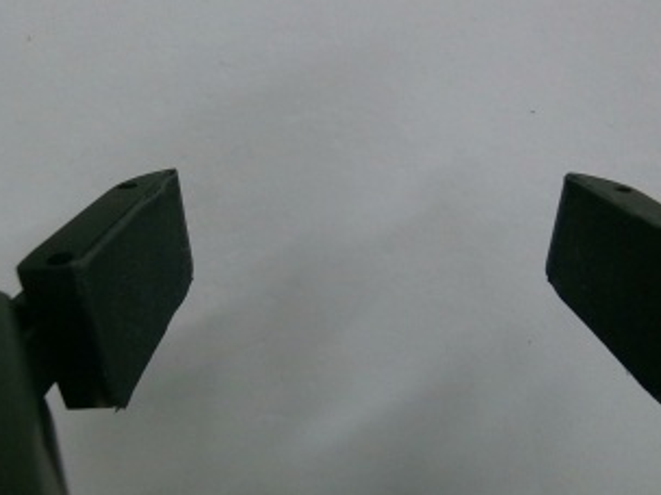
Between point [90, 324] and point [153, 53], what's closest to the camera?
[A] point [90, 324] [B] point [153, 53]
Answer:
[A] point [90, 324]
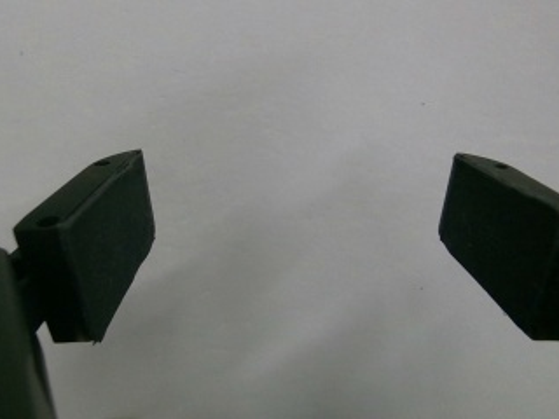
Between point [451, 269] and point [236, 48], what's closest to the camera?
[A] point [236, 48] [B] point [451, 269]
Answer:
[B] point [451, 269]
